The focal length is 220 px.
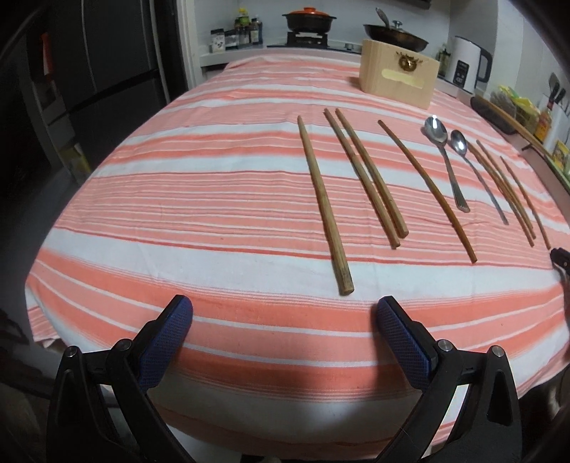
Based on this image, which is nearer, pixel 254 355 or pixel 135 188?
pixel 254 355

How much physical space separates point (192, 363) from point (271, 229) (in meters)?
0.09

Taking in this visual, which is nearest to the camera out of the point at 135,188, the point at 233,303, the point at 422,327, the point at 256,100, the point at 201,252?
the point at 422,327

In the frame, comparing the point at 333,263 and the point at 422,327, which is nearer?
the point at 422,327

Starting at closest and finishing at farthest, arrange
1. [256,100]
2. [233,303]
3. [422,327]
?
1. [422,327]
2. [233,303]
3. [256,100]

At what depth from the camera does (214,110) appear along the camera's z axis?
28.4 centimetres

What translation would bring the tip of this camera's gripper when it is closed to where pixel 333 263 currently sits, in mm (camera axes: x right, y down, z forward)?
(30, -19, -5)

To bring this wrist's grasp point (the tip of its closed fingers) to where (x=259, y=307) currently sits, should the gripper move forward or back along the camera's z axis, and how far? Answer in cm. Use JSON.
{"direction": "back", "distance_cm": 2.2}

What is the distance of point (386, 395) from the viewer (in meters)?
0.08

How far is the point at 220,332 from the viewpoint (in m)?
0.10

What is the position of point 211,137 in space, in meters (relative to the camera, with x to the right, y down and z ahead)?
(-0.083, -0.114, 0.227)

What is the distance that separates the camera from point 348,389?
81mm

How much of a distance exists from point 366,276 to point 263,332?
6.5 cm

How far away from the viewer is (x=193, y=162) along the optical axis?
195 mm

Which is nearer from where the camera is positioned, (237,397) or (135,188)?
(237,397)

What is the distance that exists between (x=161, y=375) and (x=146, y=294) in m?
0.06

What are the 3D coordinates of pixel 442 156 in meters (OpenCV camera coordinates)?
(0.208, -0.103, 0.216)

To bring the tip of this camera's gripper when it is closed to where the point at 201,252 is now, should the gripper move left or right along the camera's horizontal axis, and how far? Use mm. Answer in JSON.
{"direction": "left", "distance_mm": 51}

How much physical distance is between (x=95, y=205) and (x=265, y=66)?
61.6 centimetres

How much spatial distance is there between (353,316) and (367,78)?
45.3 centimetres

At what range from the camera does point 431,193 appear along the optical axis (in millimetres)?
169

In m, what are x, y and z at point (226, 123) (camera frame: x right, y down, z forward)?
(-0.073, -0.146, 0.252)

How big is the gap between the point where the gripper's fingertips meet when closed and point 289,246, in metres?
0.03

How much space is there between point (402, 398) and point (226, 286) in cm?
11.1

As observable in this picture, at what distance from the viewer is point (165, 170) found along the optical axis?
189 millimetres

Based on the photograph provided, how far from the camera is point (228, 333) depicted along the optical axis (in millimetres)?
100

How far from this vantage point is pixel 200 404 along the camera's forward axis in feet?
0.25
